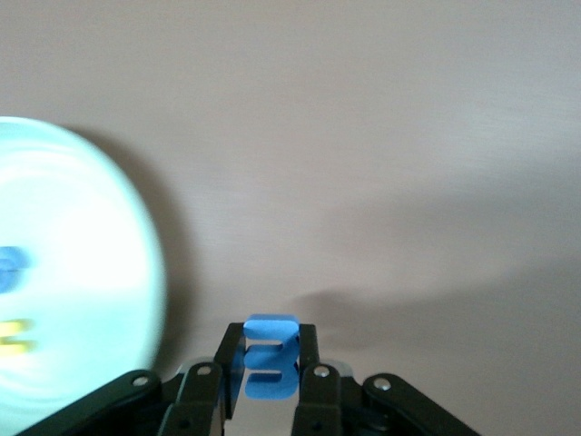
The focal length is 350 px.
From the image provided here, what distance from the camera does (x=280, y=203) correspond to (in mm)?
205

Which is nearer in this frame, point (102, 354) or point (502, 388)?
point (502, 388)

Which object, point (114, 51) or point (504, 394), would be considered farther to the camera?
point (114, 51)

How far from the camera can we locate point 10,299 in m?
0.23

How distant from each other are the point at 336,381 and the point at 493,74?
179mm

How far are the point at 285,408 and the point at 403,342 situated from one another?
7.9 cm

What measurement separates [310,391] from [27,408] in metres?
0.22

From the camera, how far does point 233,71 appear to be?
8.20 inches

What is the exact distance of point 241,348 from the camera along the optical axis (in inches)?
5.70

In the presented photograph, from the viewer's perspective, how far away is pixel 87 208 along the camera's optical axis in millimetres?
213

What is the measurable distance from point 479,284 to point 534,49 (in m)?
0.13

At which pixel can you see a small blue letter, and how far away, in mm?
(270, 355), 141 mm

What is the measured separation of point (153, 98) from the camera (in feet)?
0.70

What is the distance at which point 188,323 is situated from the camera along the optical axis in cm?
21.3

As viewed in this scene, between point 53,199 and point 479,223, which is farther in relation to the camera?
point 53,199

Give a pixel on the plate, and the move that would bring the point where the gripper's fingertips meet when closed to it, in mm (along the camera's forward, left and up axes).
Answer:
(82,272), offset (53, 121, 30)

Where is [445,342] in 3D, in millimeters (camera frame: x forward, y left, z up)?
(194, -84, -67)

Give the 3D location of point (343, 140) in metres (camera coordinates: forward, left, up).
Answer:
(0.200, -0.029, 0.046)

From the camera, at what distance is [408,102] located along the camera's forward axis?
19.5cm
